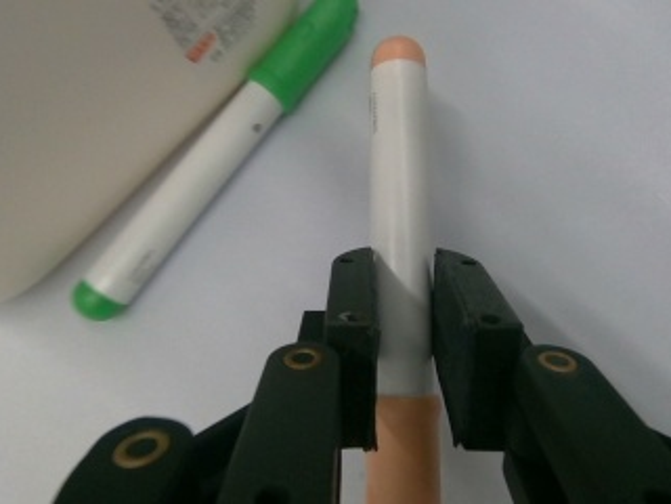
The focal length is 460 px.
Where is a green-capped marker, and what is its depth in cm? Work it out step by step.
Location: (219, 158)
Endpoints: (198, 140), (235, 171)
Size in pixels = √((235 − 198)² + (171 − 140)²) = 48 px
Real size ≈ 1.5 cm
Depth = focal length × real size ÷ size in pixels = 460 × 1.5 ÷ 48 = 14.4 cm
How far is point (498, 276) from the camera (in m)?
0.14
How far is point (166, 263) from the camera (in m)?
0.15
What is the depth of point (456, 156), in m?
0.15
